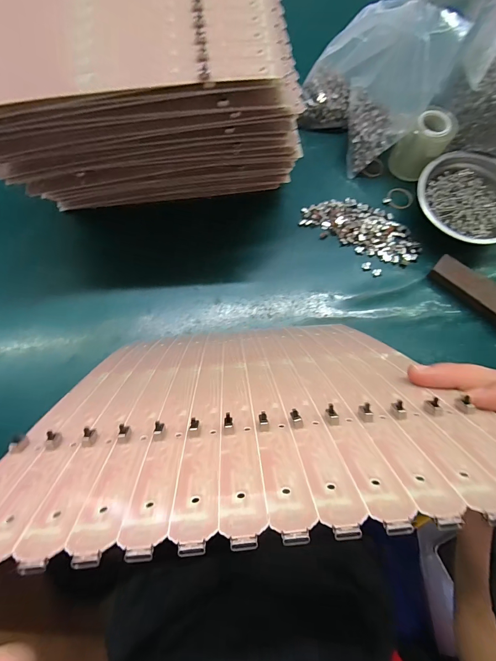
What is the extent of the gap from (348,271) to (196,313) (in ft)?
0.642

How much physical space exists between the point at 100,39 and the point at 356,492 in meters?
0.348

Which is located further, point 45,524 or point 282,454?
point 282,454

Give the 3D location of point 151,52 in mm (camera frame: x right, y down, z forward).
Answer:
(-73, -210, 256)

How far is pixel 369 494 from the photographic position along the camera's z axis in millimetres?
117

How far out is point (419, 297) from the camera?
1.330 ft

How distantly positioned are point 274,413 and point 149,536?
8.5 cm

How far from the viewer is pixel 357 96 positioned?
1.502 feet

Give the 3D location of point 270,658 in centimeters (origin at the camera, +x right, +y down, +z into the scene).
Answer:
(1.7, 24.5, 23.5)

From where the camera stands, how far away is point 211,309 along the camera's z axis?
39.7cm

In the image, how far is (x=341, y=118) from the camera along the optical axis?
475 mm

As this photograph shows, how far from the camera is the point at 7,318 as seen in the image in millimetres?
406

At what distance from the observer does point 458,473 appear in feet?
0.407

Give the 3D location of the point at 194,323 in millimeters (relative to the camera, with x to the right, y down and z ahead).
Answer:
(-64, -6, 389)

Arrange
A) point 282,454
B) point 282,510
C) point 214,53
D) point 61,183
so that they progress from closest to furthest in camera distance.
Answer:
1. point 282,510
2. point 282,454
3. point 214,53
4. point 61,183

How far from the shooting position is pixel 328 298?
15.82 inches

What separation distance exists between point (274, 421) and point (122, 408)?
0.299ft

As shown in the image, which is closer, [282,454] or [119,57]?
[282,454]

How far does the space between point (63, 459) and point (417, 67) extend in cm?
49.4

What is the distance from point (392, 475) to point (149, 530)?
0.299ft

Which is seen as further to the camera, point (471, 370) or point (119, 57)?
point (119, 57)

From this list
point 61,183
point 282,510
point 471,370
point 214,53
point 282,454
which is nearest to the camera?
point 282,510

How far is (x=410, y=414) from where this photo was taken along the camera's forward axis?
0.540ft
